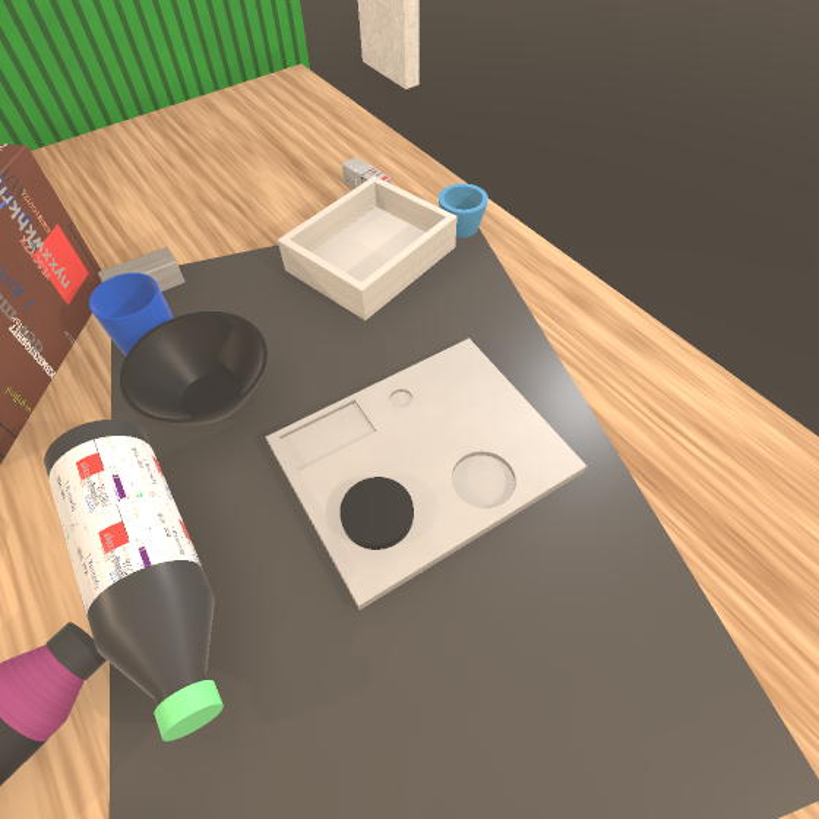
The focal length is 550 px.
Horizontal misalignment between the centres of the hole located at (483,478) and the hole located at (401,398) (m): 0.090
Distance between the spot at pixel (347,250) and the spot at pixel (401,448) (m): 0.225
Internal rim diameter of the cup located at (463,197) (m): 0.037
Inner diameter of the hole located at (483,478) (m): 0.044
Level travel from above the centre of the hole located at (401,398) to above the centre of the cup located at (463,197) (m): 0.225
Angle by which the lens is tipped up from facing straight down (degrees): 35
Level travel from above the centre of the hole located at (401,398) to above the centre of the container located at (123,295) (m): 0.219
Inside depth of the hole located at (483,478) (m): 0.005
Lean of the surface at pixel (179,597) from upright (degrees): 44
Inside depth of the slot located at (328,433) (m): 0.004
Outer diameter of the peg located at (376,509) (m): 0.048
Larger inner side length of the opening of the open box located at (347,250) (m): 0.113
